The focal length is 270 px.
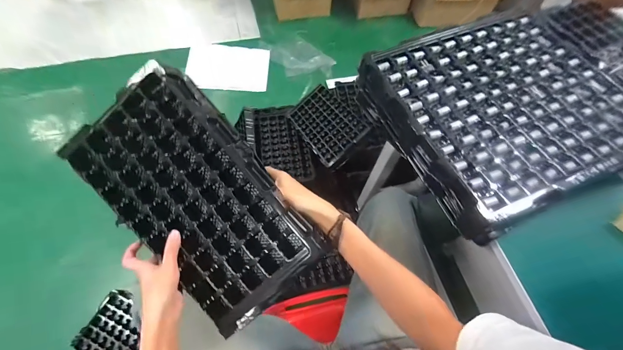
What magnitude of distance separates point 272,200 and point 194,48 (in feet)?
5.188

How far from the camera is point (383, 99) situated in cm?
49.3

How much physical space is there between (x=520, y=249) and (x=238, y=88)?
1.387 m

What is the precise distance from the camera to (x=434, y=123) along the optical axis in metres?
0.456

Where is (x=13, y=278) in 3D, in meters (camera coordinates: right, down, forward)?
(-1.352, 0.469, 1.245)

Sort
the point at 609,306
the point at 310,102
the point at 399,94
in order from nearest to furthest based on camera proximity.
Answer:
the point at 399,94 → the point at 609,306 → the point at 310,102

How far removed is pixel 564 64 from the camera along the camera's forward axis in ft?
1.701

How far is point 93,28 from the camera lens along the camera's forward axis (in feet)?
5.337

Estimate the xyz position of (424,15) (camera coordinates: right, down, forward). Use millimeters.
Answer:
(709, -1001, 1726)

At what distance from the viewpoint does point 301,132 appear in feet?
3.608

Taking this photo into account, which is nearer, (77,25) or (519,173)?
(519,173)

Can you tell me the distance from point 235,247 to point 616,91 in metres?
0.701

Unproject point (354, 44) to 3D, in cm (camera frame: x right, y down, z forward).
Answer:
(24.4, -75.1, 157.9)

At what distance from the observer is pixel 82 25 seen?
1597 mm

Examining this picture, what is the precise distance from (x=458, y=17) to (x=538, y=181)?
172.9cm

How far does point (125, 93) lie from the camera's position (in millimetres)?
386

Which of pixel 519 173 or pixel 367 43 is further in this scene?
pixel 367 43

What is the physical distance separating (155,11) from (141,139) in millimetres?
1839

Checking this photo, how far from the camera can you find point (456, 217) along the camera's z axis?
42.0 cm

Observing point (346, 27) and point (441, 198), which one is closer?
point (441, 198)

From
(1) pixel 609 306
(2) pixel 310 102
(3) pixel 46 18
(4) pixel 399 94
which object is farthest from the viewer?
(3) pixel 46 18

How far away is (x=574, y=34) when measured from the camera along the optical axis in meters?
0.609

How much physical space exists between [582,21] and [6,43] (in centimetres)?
232.9
